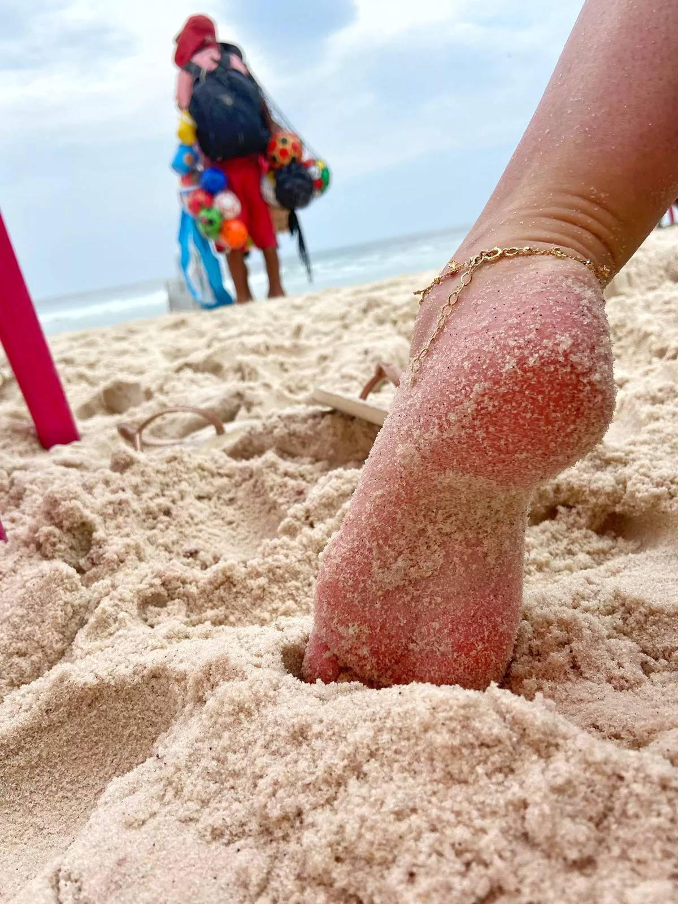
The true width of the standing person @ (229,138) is 0.44 m.
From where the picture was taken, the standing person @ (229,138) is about 4.58 m away.
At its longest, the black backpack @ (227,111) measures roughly 0.64 m.
